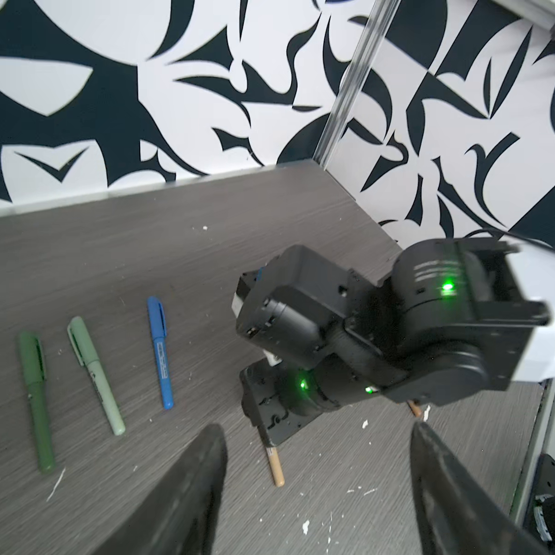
the blue pen near [156, 309] left-right offset ... 20.2 centimetres to the left
gripper advance to level with the blue pen near [156, 309] ... 27.9 centimetres
the pale green pen near [78, 336] from gripper fingertips ... 36.8 centimetres
